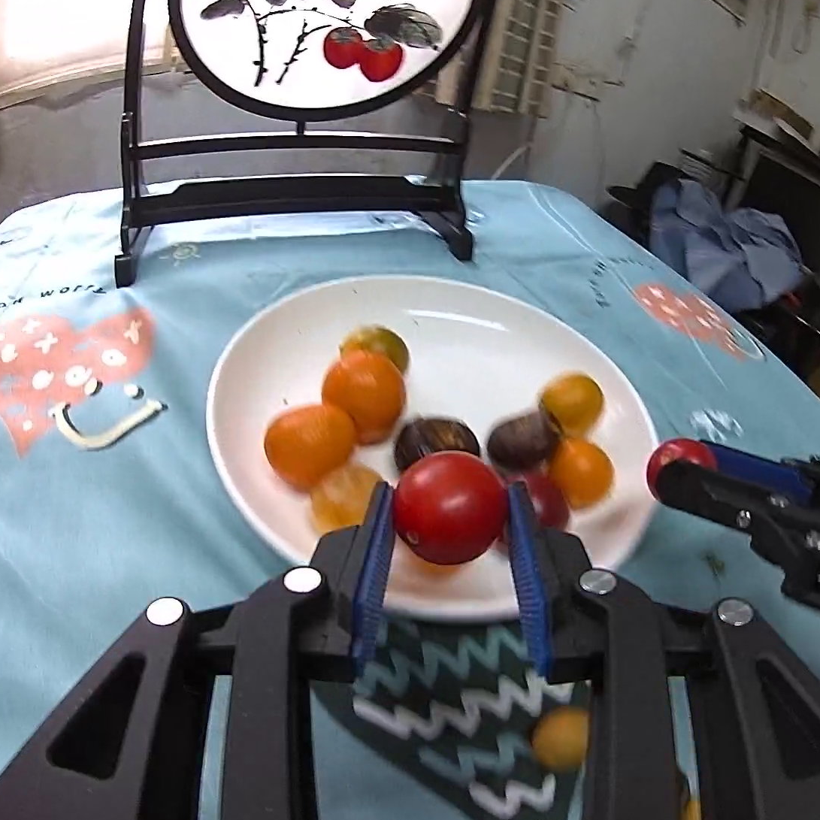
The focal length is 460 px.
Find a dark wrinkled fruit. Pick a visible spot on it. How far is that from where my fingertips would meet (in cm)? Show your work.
Where the fingertips would meet: pixel (447, 496), depth ≈ 13.1 cm
Dark wrinkled fruit: pixel (425, 437), depth ≈ 22.5 cm
Ahead = object depth - fingertip depth = 22.5 - 13.1 = 9.4 cm
Right of the fingertips ≈ -1.1 cm
Down from the fingertips ≈ -0.5 cm
Distance = √(ahead² + right² + down²) = √(9.4² + (-1.1)² + (-0.5)²) = 9.5 cm
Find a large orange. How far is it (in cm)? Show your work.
Pixel: (362, 382)
Opposite edges: (337, 359), (395, 423)
Span in the image = √((395 - 337)² + (423 - 359)²) = 86 px
Physical span ≈ 4.4 cm
Distance from the camera = focal length × physical span / span in the image = 460 × 4.4 / 86 = 23.5 cm
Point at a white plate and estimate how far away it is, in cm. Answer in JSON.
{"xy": [483, 352], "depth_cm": 33.6}
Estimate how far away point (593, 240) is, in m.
0.564
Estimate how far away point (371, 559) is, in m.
0.090
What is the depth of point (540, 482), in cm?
20.1
